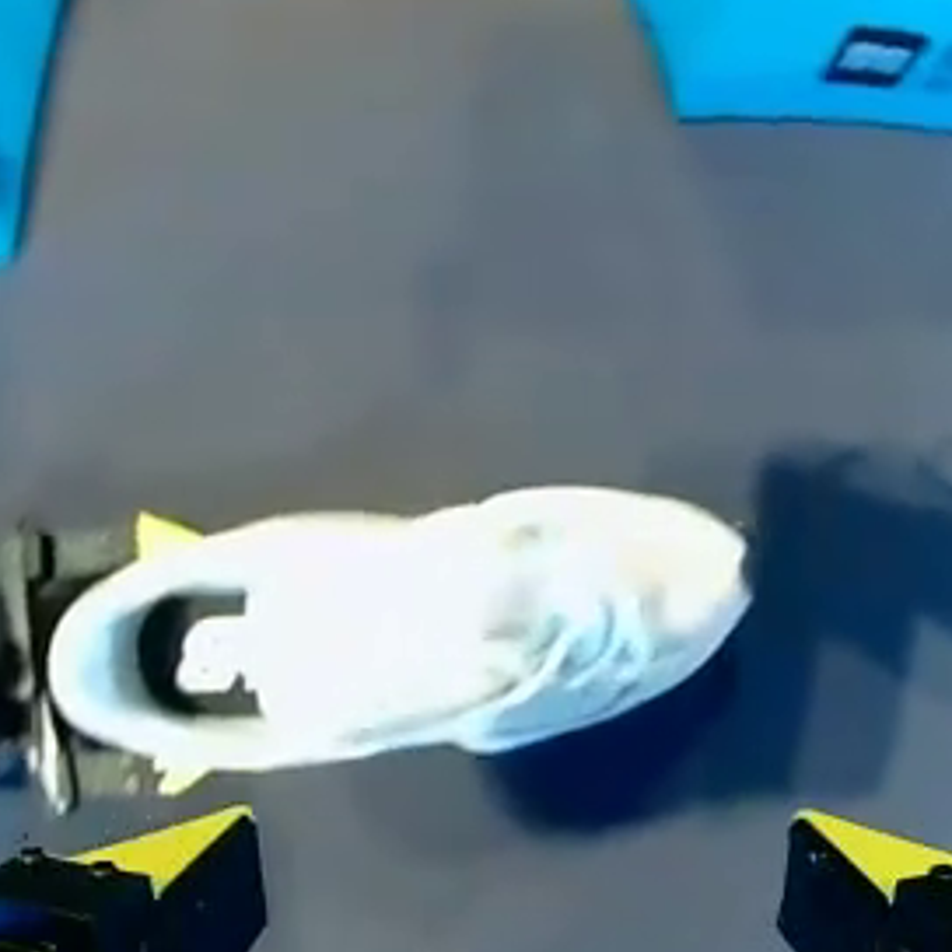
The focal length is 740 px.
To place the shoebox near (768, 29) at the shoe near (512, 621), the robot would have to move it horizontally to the left in the image.
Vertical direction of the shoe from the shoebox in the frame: down
